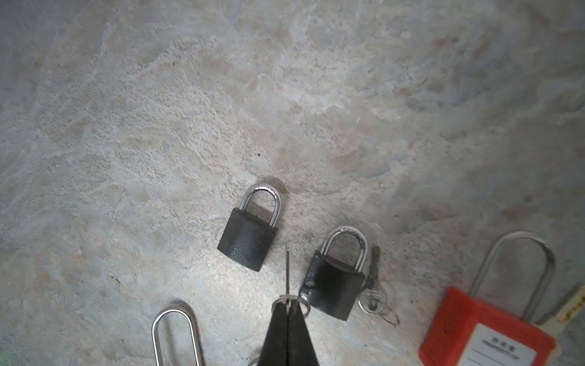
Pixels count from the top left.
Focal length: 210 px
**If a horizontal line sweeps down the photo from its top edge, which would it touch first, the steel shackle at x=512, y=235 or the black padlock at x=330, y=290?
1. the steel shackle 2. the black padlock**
1

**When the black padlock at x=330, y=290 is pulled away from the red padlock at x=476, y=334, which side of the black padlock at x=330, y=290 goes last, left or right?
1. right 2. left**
1

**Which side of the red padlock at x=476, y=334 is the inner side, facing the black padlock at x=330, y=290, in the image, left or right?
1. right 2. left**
2

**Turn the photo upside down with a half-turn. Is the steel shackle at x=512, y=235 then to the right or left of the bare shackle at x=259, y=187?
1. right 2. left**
2

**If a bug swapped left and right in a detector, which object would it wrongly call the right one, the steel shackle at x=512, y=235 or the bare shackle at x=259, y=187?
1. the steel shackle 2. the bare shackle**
2

